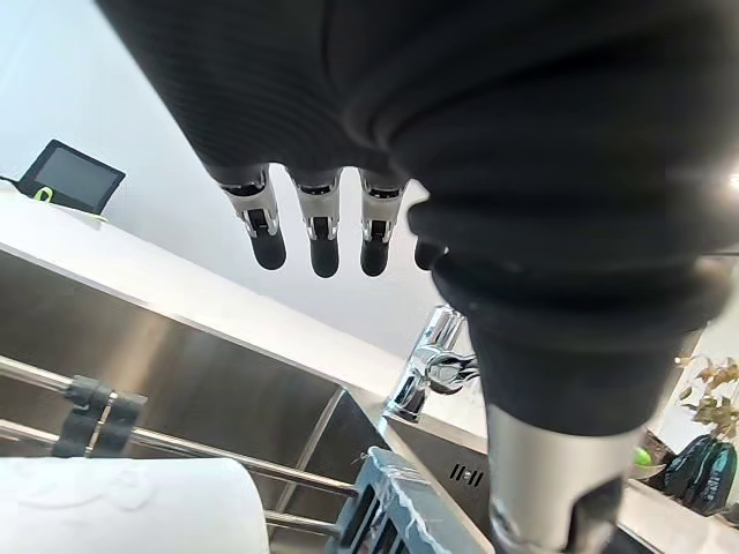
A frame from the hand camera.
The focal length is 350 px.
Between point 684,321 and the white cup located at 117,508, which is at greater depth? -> That's the white cup located at 117,508.
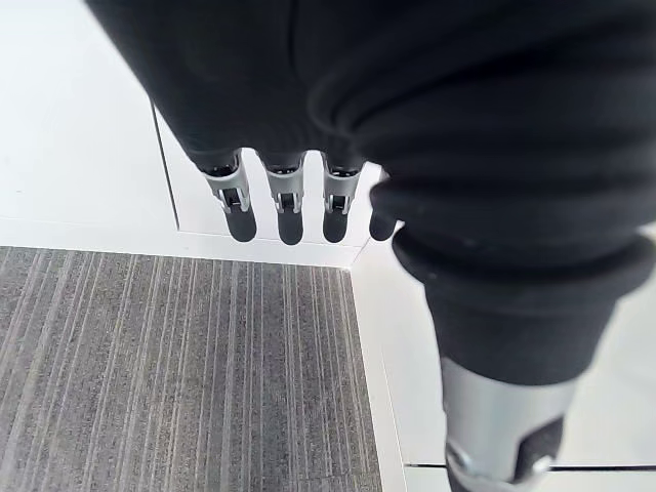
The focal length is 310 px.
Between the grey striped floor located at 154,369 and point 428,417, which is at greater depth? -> That's the grey striped floor located at 154,369.
